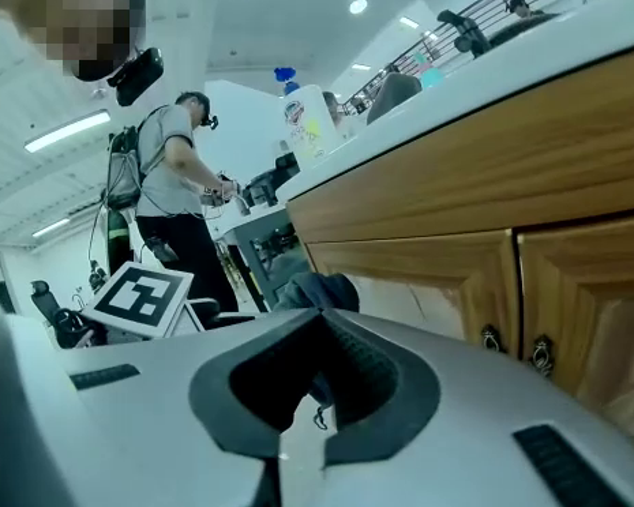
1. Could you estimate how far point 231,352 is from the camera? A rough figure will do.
Around 7 cm.
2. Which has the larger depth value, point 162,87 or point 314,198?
Point 162,87.
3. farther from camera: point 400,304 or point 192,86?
Point 192,86.
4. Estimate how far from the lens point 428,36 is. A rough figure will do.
Around 287 cm.
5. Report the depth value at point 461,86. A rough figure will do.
Around 7 cm.
